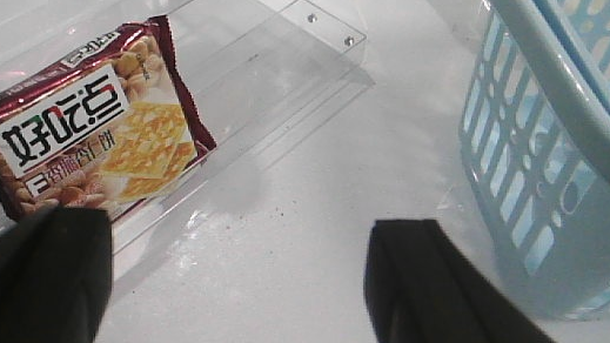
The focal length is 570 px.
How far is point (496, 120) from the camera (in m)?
0.374
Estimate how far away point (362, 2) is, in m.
0.580
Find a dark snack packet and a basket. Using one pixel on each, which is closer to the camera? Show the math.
Dark snack packet: pixel (100, 130), depth ≈ 36.0 cm
Basket: pixel (560, 222), depth ≈ 31.5 cm
Depths: 31.5 < 36.0
Closer to the camera: basket
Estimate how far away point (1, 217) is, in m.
0.422
